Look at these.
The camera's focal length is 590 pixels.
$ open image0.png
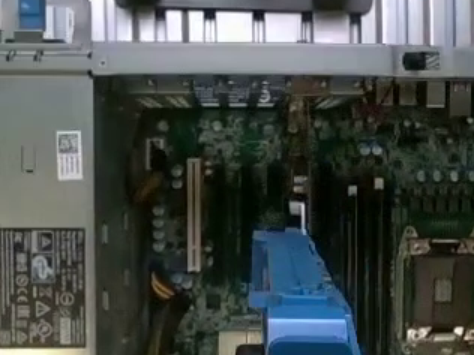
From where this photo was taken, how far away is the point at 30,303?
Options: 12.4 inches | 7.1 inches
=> 12.4 inches
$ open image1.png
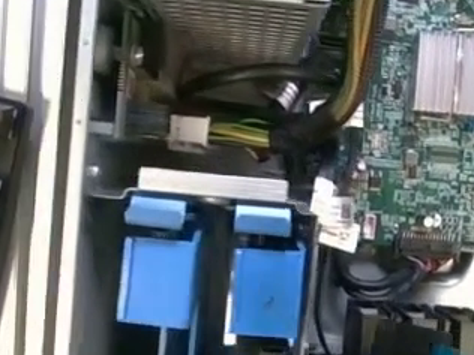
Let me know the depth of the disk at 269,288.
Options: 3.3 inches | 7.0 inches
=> 7.0 inches
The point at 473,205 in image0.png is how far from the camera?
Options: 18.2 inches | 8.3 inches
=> 18.2 inches
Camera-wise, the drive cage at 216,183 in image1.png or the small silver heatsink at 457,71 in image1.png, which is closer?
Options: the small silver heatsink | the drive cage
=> the drive cage
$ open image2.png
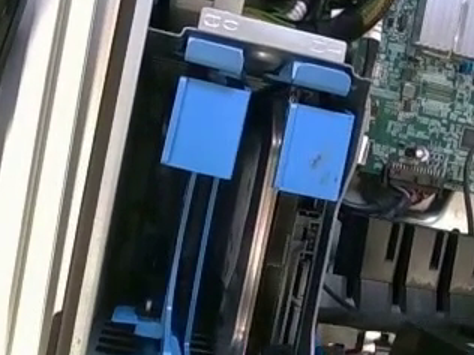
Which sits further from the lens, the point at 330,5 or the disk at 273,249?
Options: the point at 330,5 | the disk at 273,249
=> the point at 330,5
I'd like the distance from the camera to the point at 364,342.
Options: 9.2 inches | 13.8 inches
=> 9.2 inches
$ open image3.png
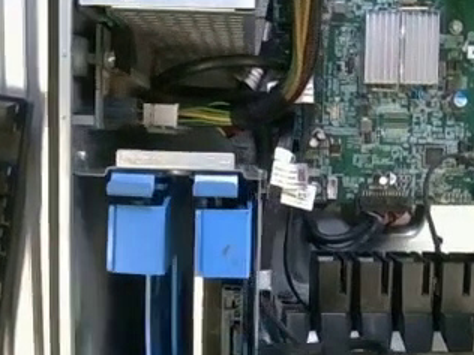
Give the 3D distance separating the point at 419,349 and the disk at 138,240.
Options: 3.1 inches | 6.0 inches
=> 6.0 inches
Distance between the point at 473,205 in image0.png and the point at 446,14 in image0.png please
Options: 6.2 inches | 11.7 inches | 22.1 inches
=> 6.2 inches
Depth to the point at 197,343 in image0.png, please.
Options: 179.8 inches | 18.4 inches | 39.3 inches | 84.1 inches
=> 18.4 inches
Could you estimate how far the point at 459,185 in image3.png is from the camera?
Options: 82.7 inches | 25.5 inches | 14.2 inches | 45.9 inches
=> 14.2 inches
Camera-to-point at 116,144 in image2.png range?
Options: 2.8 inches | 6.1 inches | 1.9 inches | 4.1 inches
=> 6.1 inches
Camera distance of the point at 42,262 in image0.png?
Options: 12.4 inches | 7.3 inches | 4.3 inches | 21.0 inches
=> 12.4 inches
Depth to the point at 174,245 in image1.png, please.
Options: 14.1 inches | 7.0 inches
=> 7.0 inches
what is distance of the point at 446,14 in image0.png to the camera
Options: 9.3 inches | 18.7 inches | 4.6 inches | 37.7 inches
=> 18.7 inches
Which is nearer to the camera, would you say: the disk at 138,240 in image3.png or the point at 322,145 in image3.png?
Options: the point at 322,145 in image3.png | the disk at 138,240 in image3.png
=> the disk at 138,240 in image3.png
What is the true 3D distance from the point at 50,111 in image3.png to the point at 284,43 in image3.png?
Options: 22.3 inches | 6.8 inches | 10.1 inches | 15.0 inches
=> 6.8 inches
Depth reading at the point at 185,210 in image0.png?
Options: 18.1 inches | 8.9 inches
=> 18.1 inches
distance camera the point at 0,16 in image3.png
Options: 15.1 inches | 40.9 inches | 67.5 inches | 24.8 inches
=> 15.1 inches
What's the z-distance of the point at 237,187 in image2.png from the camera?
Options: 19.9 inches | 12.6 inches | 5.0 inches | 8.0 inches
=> 8.0 inches
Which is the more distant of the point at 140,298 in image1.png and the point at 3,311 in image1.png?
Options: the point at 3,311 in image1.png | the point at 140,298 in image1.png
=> the point at 3,311 in image1.png
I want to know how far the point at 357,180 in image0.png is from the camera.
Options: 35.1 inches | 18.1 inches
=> 18.1 inches
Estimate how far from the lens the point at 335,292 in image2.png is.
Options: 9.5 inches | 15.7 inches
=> 9.5 inches
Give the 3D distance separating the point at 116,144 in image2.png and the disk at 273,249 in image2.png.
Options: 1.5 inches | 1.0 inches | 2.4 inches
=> 2.4 inches
